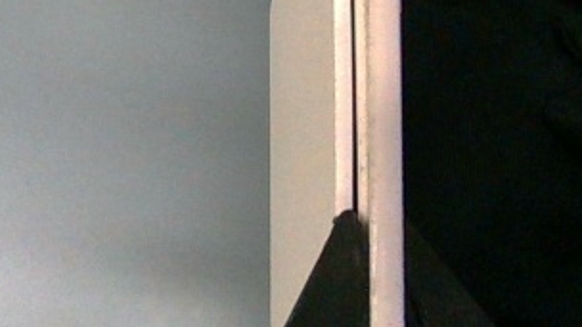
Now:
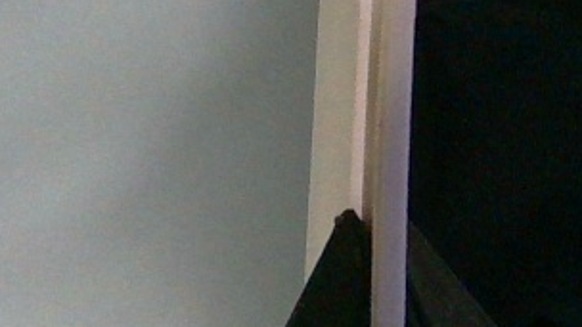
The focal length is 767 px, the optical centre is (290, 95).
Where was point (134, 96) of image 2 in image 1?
[59, 180]
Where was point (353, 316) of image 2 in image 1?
on the gripper
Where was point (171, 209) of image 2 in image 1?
[92, 277]
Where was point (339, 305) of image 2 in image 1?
on the gripper
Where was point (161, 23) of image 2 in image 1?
[81, 117]
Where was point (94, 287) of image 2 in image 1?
out of view
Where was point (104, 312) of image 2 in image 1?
out of view
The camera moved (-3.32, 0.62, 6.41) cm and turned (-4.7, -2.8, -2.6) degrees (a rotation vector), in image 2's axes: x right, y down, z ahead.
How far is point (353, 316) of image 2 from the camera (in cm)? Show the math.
Match in image 1: it moves with the camera, so can't triangulate
Estimated depth: about 7.5 cm
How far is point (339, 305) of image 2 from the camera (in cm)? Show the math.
Match in image 1: it moves with the camera, so can't triangulate
Estimated depth: about 7.7 cm
